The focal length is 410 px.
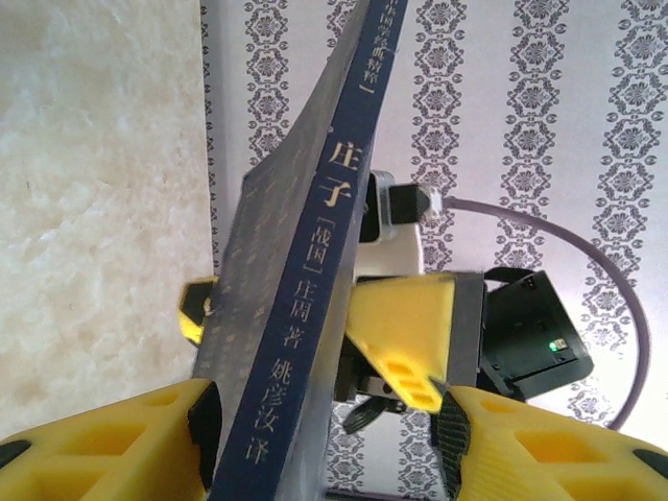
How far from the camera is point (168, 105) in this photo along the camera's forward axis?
0.517 m

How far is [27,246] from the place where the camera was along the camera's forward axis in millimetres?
331

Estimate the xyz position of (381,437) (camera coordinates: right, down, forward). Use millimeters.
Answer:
(97, 328, 730)

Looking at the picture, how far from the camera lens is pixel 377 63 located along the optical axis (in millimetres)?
104

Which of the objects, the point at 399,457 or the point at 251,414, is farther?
the point at 399,457

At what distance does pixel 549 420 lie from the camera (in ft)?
0.239

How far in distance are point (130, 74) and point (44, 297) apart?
25.5cm

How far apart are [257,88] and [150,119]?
234 mm

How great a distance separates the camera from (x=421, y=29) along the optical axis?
0.600 meters

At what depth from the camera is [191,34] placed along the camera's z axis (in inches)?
22.12

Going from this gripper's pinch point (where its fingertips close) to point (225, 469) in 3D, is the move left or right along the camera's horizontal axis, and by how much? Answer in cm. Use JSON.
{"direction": "left", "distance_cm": 2.1}

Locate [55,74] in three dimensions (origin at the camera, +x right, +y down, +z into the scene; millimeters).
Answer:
(-234, -155, 351)

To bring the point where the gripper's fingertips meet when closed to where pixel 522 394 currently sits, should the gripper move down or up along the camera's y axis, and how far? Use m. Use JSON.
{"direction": "down", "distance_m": 0.057}

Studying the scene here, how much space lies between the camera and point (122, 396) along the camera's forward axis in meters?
0.451

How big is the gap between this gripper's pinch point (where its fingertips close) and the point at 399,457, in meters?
0.729

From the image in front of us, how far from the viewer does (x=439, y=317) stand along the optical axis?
137mm

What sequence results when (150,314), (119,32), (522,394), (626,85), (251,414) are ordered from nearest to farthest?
(251,414), (522,394), (119,32), (150,314), (626,85)

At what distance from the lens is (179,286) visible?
21.97 inches

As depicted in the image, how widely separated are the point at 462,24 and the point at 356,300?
0.598 m

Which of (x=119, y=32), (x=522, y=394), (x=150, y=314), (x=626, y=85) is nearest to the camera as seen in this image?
(x=522, y=394)

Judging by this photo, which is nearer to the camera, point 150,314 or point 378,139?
point 150,314

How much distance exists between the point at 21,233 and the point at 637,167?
739 mm

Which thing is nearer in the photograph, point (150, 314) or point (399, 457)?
point (150, 314)

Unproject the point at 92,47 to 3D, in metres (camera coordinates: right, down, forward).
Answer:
(-0.225, -0.198, 0.389)

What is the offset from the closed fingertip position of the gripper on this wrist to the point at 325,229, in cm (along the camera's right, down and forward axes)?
(-0.1, -4.0, 0.4)

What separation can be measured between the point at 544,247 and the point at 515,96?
0.230m

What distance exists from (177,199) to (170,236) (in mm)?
51
